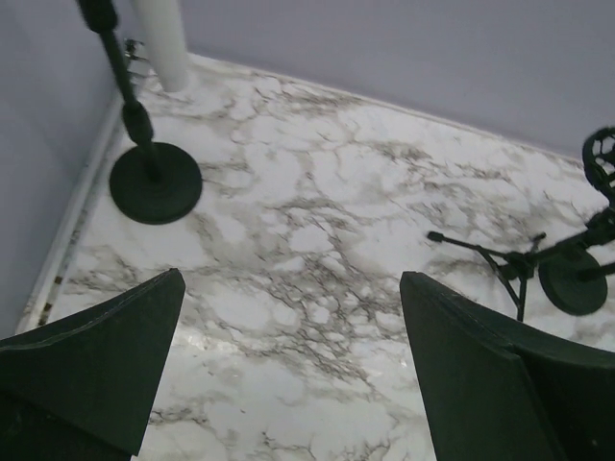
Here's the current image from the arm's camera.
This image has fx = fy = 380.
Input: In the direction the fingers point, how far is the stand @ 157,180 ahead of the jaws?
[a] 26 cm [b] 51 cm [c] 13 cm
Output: a
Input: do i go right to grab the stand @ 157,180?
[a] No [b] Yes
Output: a
